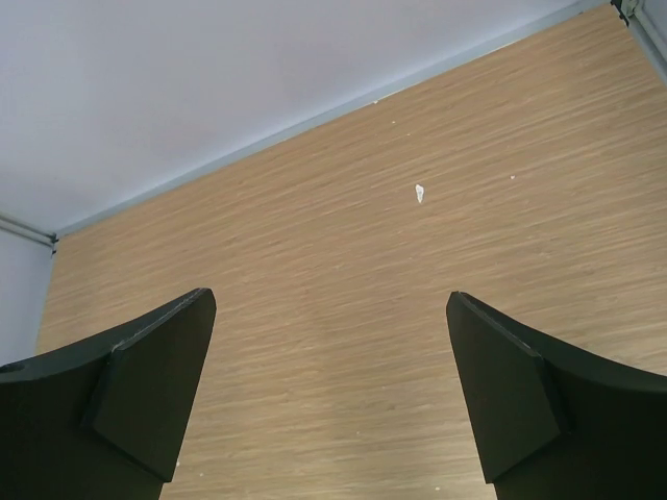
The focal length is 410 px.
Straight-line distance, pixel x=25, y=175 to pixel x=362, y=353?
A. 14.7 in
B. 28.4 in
B. 28.4 in
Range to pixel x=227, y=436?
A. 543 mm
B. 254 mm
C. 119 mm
A. 543 mm
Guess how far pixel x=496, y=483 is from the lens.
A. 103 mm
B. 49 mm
A. 103 mm
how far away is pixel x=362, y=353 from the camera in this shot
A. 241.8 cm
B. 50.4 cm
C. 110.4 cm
B. 50.4 cm
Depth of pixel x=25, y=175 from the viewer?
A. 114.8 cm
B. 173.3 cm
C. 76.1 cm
C. 76.1 cm
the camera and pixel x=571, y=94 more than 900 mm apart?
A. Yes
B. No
B. No
